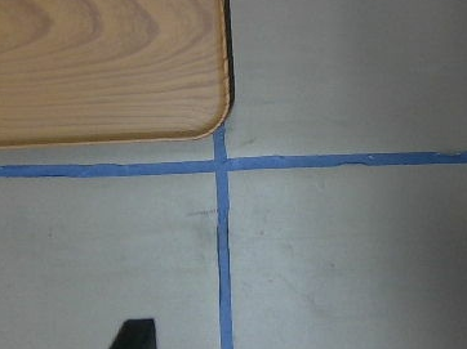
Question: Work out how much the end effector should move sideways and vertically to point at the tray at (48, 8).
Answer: left: 21.1 centimeters; up: 11.1 centimeters

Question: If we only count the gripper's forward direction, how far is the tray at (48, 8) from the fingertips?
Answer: 34.7 centimeters

